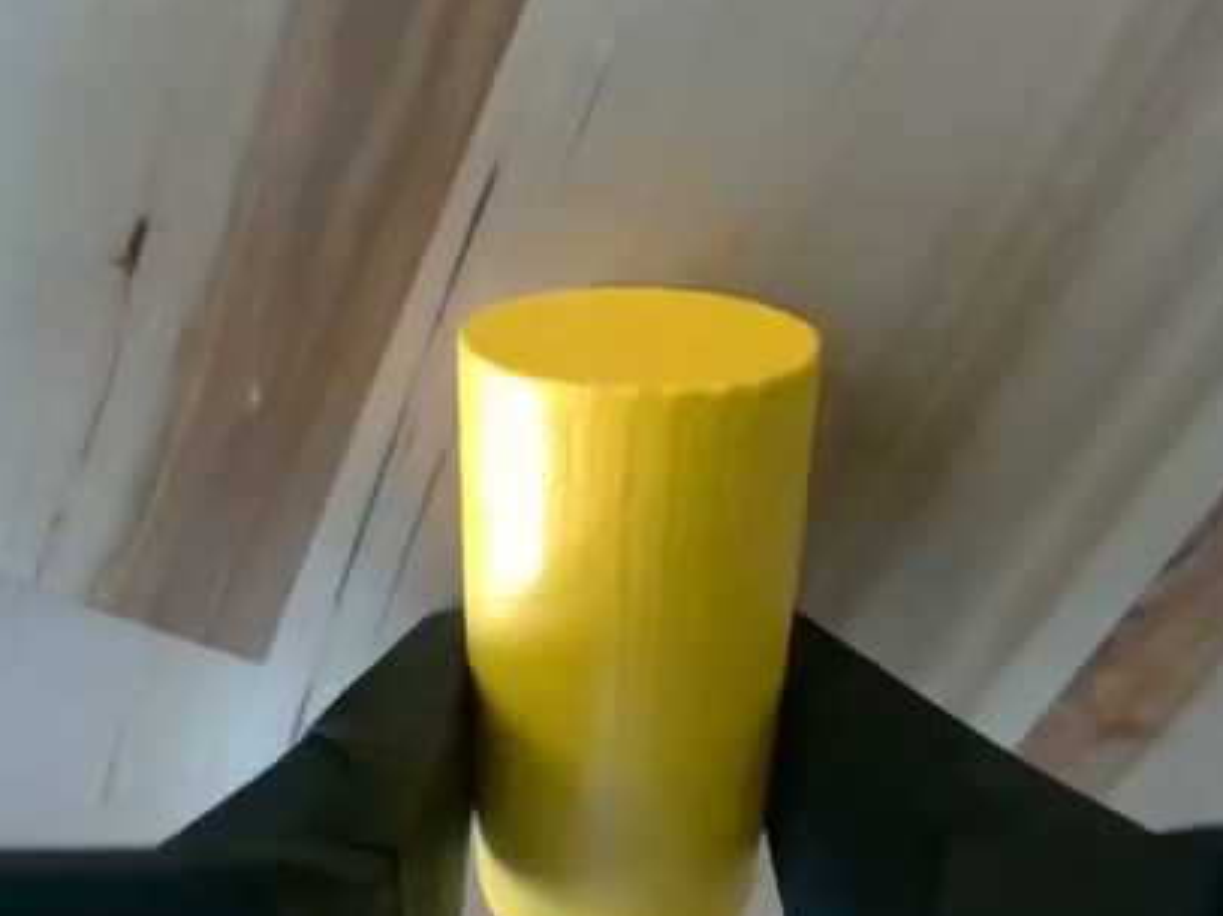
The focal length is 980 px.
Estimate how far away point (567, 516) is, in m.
0.075
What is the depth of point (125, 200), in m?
0.094
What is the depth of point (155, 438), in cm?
10.5
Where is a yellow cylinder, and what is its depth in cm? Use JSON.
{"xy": [637, 549], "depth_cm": 7.4}
